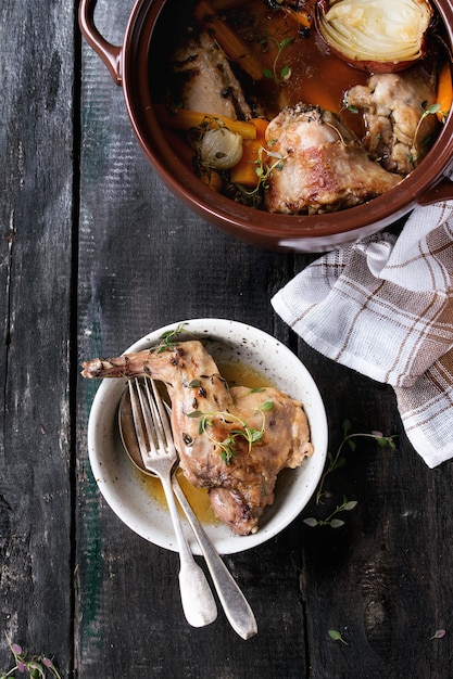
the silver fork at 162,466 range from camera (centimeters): 99.4
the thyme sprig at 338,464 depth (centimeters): 103.8
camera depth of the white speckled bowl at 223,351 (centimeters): 102.3
